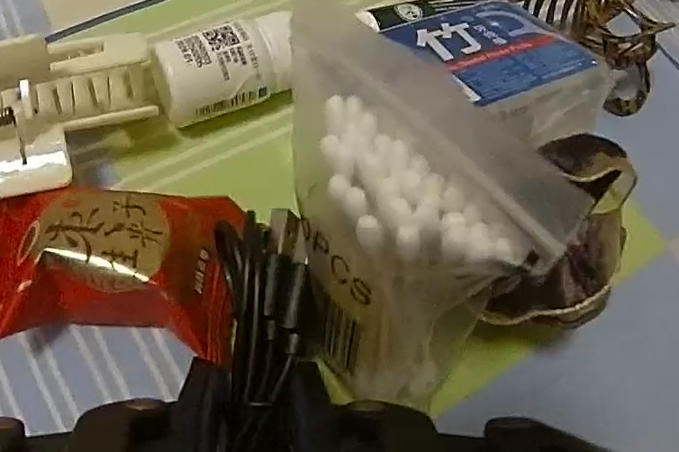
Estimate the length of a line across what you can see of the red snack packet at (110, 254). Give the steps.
Physical size ≈ 3.6 cm
Opposite edges: (103, 324), (118, 190)
Size in pixels = √((118 − 103)² + (324 − 190)²) = 135 px
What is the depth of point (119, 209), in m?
0.17
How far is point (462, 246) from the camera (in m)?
0.11
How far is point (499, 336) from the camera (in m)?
0.18
